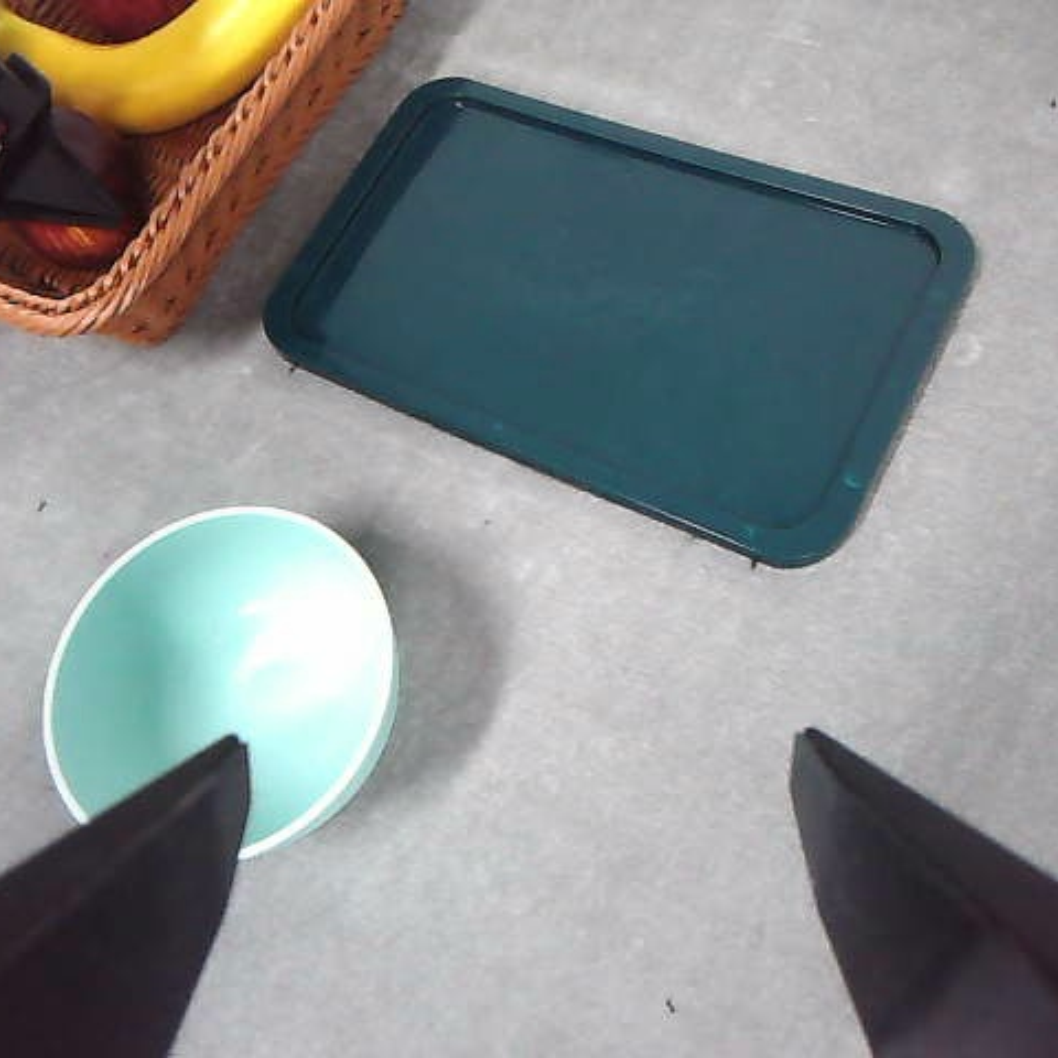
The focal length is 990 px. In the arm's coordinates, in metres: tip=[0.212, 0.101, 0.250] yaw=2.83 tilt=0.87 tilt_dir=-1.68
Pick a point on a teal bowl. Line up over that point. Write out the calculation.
Teal bowl: at (241, 622)
Going straight down, the gripper lands at: (677, 933)
Gap right in the image ~ -0.160 m
Gap up in the image ~ 0.113 m
Image right, in the arm's axes = (cos(yaw), sin(yaw)) = (cos(2.83), sin(2.83)) = (-0.952, 0.307)
Image up, in the arm's axes = (-sin(yaw), cos(yaw)) = (-0.307, -0.952)
Move = gap right * image right + gap up * image up = -0.160 * (-0.952, 0.307) + 0.113 * (-0.307, -0.952) = (0.118, -0.157) m
New position = tip + move = (0.212, 0.101) + (0.118, -0.157) = (0.330, -0.056) m
Distance to move = sqrt(0.118**2 + (-0.157)**2) = 0.196 m
Already lined up (within 0.02 m)? 0.196 >= 0.02, so no
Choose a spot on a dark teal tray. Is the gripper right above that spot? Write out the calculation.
Dark teal tray: at (695, 331)
Going straight down, the gripper lands at: (677, 933)
Gap right in the image ~ 0.024 m
Gap up in the image ~ 0.223 m
Image right, in the arm's axes = (cos(yaw), sin(yaw)) = (cos(2.83), sin(2.83)) = (-0.952, 0.307)
Image up, in the arm's axes = (-sin(yaw), cos(yaw)) = (-0.307, -0.952)
Move = gap right * image right + gap up * image up = 0.024 * (-0.952, 0.307) + 0.223 * (-0.307, -0.952) = (-0.091, -0.205) m
New position = tip + move = (0.212, 0.101) + (-0.091, -0.205) = (0.121, -0.104) m
Distance to move = sqrt((-0.091)**2 + (-0.205)**2) = 0.224 m
Lined up (within 0.02 m)? 0.224 >= 0.02, so no
